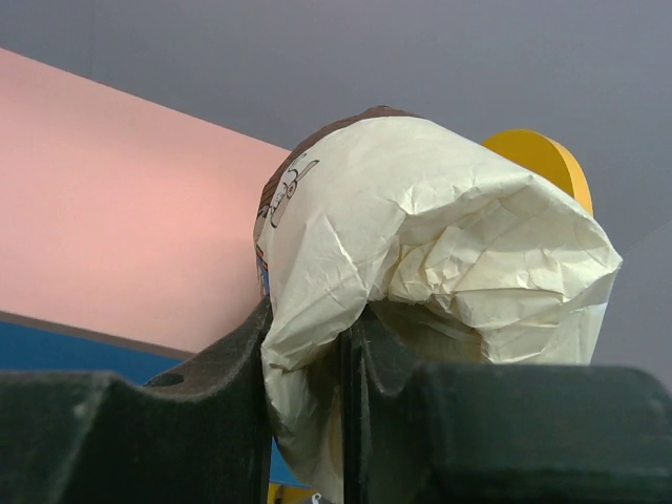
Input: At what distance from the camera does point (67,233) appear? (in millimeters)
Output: approximately 235 mm
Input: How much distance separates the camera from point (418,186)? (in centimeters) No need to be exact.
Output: approximately 10 cm
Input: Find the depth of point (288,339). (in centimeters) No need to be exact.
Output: approximately 10 cm
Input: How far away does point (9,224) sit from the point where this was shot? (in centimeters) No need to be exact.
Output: approximately 23 cm
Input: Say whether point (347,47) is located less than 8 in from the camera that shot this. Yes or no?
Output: no
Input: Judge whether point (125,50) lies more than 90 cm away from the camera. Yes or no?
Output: no
